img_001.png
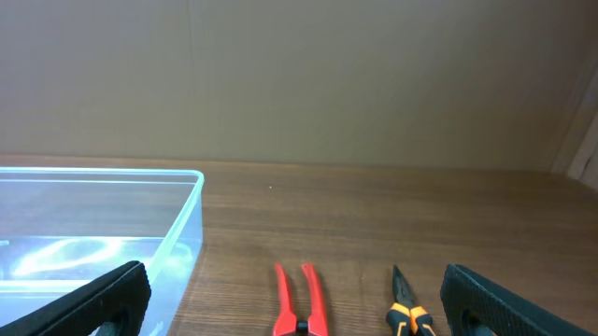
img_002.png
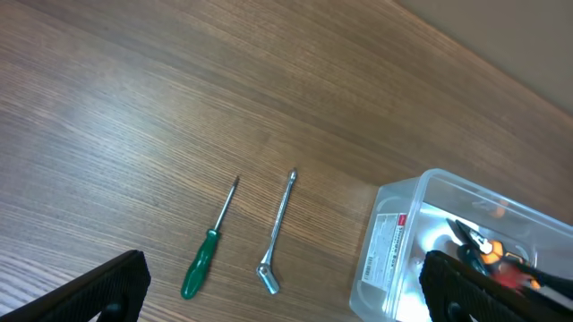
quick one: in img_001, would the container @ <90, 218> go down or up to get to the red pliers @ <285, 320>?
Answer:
down
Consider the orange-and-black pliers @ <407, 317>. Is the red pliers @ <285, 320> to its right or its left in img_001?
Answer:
left
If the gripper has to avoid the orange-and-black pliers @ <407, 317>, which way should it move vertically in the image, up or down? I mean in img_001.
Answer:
up
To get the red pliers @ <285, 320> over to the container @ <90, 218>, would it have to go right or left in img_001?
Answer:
left
